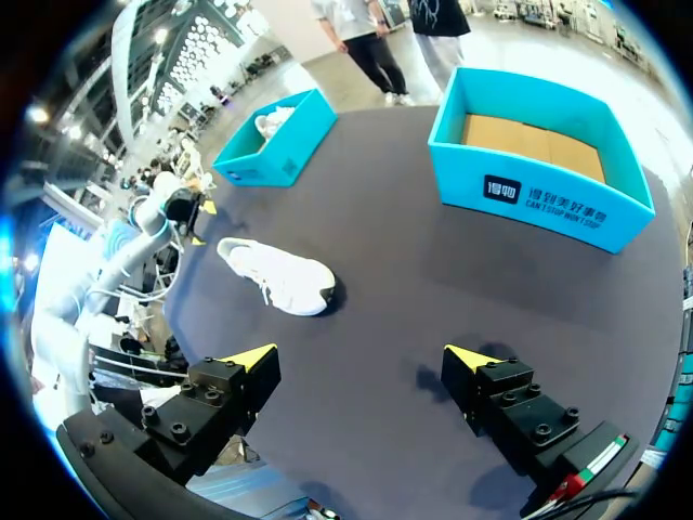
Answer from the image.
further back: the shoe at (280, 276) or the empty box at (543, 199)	the shoe
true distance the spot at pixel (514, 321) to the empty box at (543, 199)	18.1 cm
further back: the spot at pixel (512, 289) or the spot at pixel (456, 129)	the spot at pixel (456, 129)
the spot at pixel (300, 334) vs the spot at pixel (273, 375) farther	the spot at pixel (300, 334)
